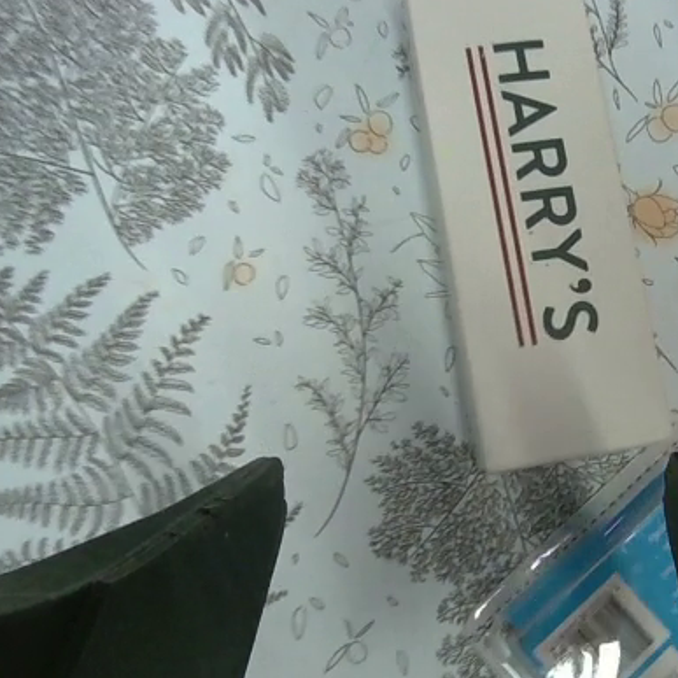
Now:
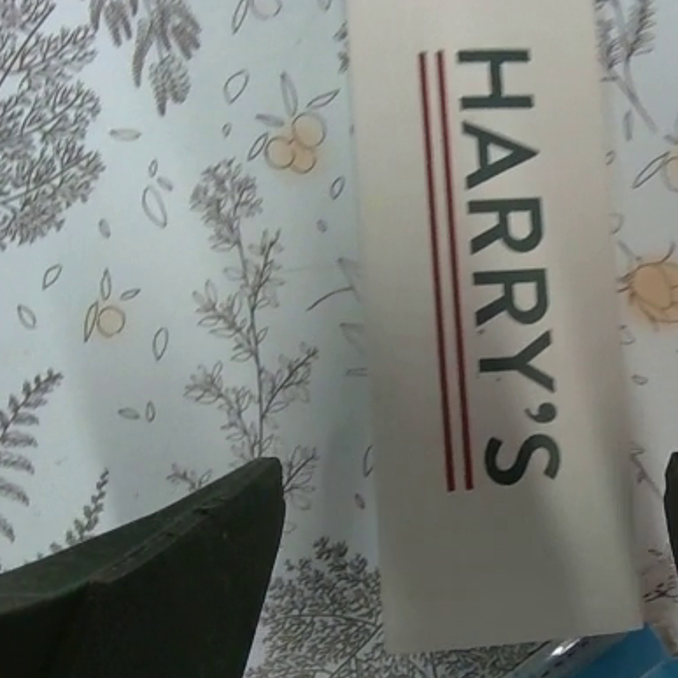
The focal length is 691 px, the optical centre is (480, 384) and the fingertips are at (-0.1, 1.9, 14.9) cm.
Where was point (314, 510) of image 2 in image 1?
[409, 401]
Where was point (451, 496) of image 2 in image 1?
[522, 350]
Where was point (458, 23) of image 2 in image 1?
[490, 26]
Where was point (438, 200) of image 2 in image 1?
[490, 146]
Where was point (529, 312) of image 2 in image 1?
[564, 217]
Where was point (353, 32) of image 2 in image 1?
[414, 40]
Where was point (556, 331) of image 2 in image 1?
[584, 229]
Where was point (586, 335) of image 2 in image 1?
[606, 231]
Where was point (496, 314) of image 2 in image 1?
[540, 220]
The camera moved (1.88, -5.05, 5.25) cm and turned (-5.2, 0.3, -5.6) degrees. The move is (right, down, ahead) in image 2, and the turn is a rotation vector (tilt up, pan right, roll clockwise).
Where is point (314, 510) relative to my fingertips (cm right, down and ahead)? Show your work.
Same point in image 1: (409, 401)
Lens distortion: small
Corrected for the turn = (409, 401) rotated by (5.2, -0.3, 5.6) degrees = (407, 331)
Disparity in y = 331 - 510 = -179 px
Pixels from centre = 331 - 384 = -53 px
Depth = (focal length × move down - pixels from centre × move ahead) / disparity = (691 × (-5.05) - (-53) × 5.25) / (-179) = (-3489.55 - (-278.25)) / (-179) = -3211.3 / (-179) = 17.9 cm
Right of the camera = (x - centre x) × depth / focal length = (314 - 480) × 17.9 / 691 = -4.3 cm
Down from the camera = (y - centre y) × depth / focal length = (510 - 384) × 17.9 / 691 = 3.3 cm
Offset = (right, down, depth) - fingertips = (-4.3, 3.3, 17.9) - (-0.1, 1.9, 14.9) = (-4.2, 1.4, 3.0) cm
Between the fingers? no
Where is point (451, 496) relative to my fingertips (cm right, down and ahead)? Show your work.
Same point in image 1: (522, 350)
Lens distortion: small
Corrected for the turn = (522, 350) rotated by (5.2, -0.3, 5.6) degrees = (525, 291)
Disparity in y = 291 - 496 = -205 px
Pixels from centre = 291 - 384 = -93 px
Depth = (focal length × move down - pixels from centre × move ahead) / disparity = (691 × (-5.05) - (-93) × 5.25) / (-205) = (-3489.55 - (-488.25)) / (-205) = -3001.3 / (-205) = 14.6 cm
Right of the camera = (x - centre x) × depth / focal length = (451 - 480) × 14.6 / 691 = -0.6 cm
Down from the camera = (y - centre y) × depth / focal length = (496 - 384) × 14.6 / 691 = 2.4 cm
Offset = (right, down, depth) - fingertips = (-0.6, 2.4, 14.6) - (-0.1, 1.9, 14.9) = (-0.5, 0.5, -0.3) cm
Between the fingers? yes
